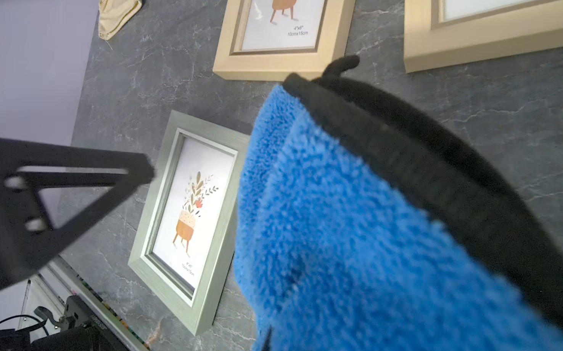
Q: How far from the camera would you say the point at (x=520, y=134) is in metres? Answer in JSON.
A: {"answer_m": 0.150}
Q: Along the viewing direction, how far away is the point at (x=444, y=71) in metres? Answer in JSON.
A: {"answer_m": 0.178}
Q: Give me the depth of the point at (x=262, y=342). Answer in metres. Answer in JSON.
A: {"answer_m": 0.066}
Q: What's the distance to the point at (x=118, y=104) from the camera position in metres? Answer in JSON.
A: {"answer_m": 0.442}
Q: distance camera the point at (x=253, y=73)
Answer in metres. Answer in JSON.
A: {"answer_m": 0.262}
